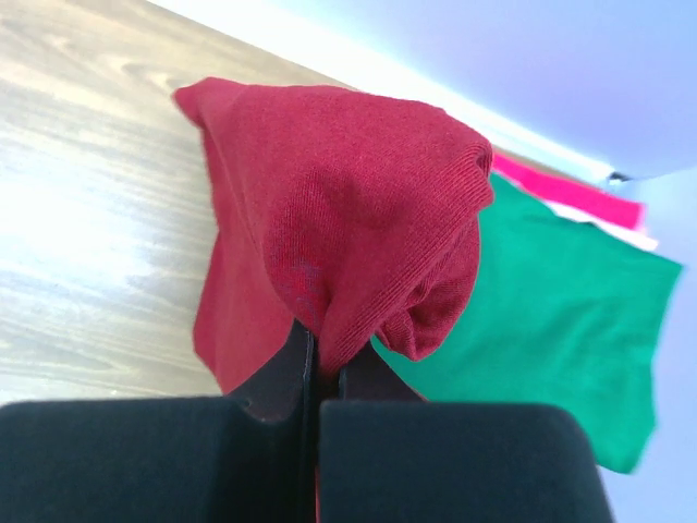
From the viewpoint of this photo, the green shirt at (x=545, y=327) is 12.7 inches away.
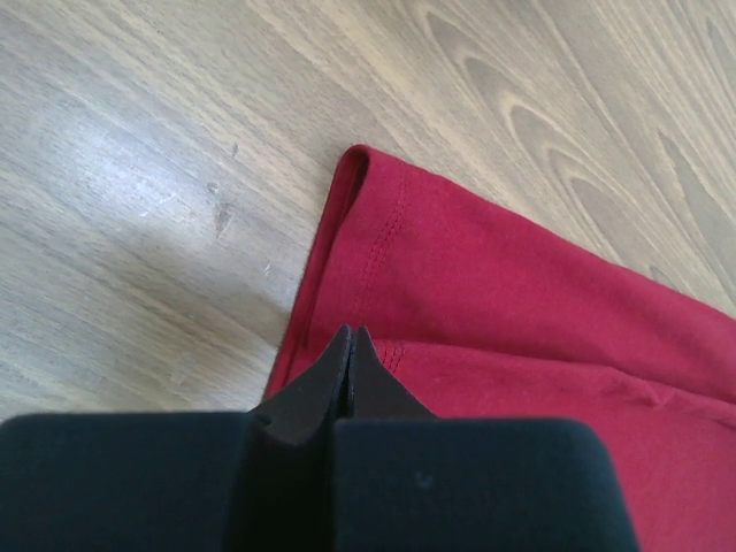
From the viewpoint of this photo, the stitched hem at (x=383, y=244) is 7.8 inches away.
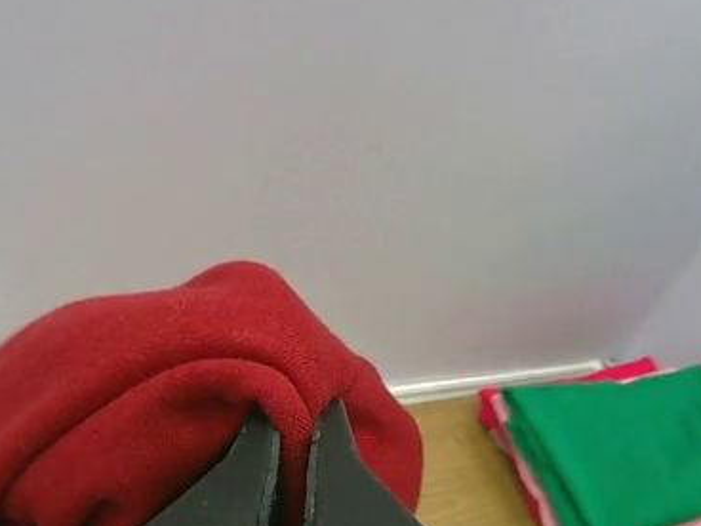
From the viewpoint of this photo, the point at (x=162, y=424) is 4.9 inches away.
